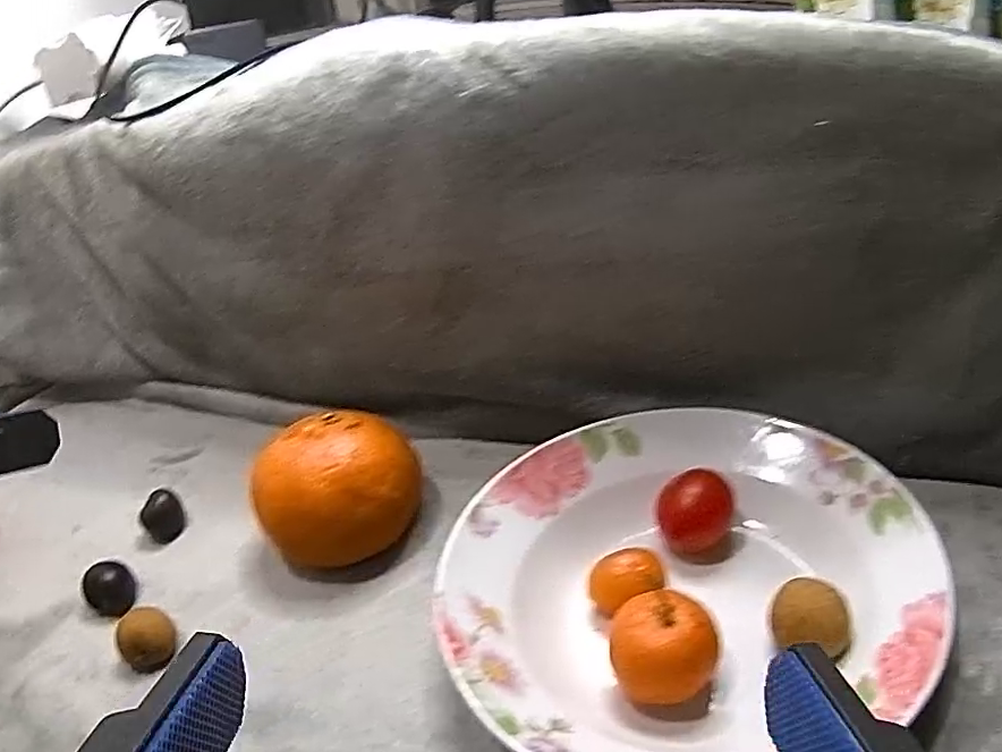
What does the red tomato at 694,513 measure across in centimetres?
3.0
Jaw opening for the large orange at 334,488 in centimetres?
7.1
What distance is the floral plate at 517,631 from the camera at in centimetres?
23.5
When you look at this picture and think about how far things are from the camera, which would you say is nearer, the large orange at 334,488 or the small brown fruit at 807,610?
small brown fruit
